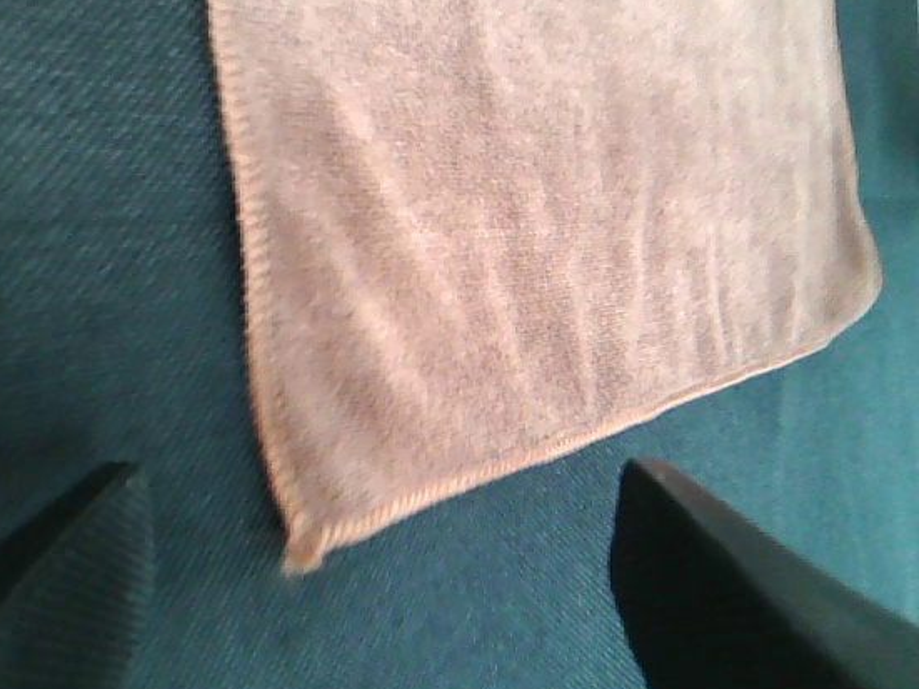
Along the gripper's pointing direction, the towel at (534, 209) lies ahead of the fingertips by 4.7 in.
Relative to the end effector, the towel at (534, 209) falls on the right.
